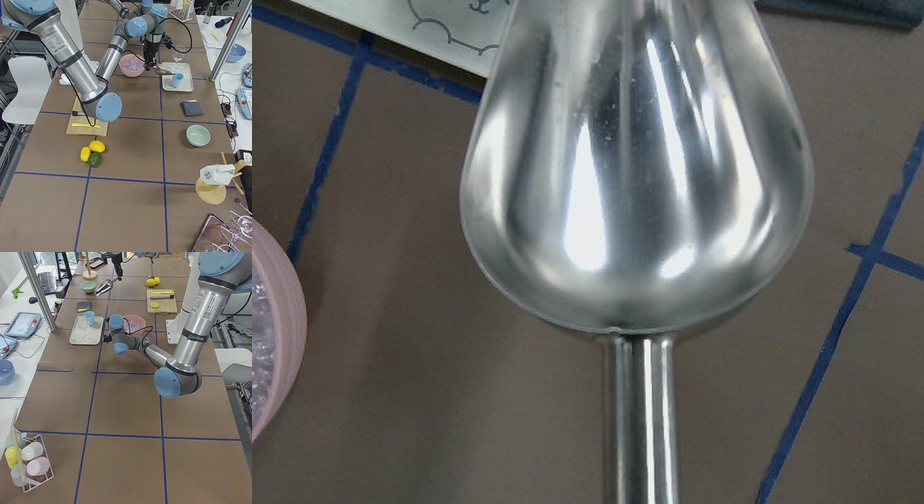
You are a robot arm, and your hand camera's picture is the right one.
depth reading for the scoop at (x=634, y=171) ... 5.7in.
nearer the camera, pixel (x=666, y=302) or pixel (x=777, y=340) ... Pixel (x=666, y=302).
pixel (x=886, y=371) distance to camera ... 16.5in.
